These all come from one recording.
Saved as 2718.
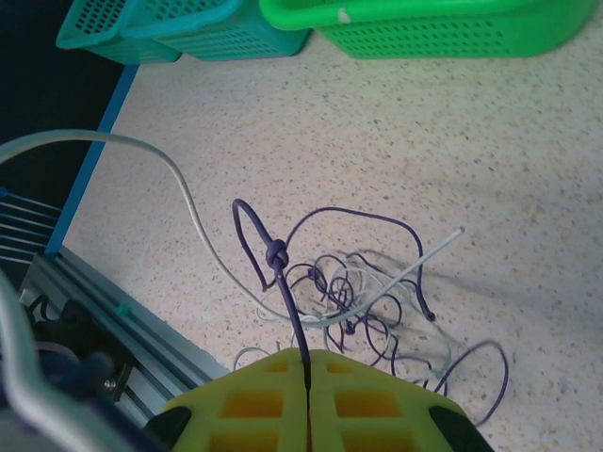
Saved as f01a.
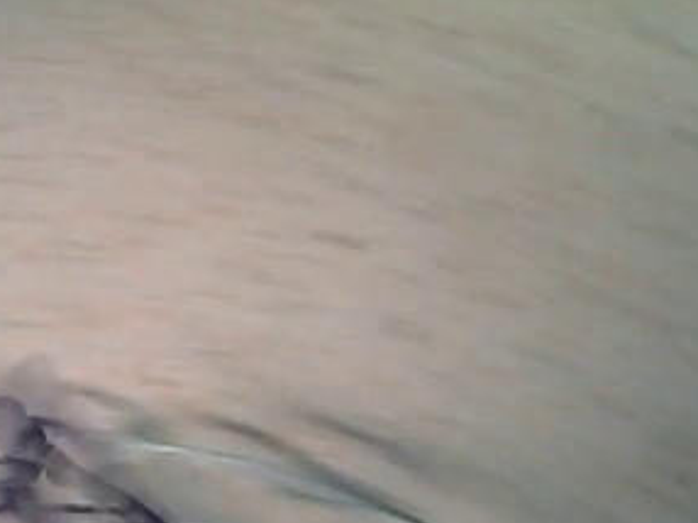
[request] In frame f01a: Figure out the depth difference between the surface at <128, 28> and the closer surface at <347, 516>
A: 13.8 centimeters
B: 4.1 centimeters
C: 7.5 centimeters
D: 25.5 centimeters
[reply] B
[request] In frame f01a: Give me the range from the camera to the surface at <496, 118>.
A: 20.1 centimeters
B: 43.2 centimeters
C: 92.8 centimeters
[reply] A
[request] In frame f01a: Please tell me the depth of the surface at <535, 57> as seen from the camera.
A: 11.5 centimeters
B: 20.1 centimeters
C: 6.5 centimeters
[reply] B
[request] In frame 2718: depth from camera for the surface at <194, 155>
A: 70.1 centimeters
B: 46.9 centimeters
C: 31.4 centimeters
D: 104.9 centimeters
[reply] B
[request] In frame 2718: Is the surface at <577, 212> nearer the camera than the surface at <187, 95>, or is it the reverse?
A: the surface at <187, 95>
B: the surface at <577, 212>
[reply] B
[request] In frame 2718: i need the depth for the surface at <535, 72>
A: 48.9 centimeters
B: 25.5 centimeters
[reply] B
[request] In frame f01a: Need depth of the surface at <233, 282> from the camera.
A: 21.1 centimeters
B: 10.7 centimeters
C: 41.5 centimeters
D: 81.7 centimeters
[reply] A
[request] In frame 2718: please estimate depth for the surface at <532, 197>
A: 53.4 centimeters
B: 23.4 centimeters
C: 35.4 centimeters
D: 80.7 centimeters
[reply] B
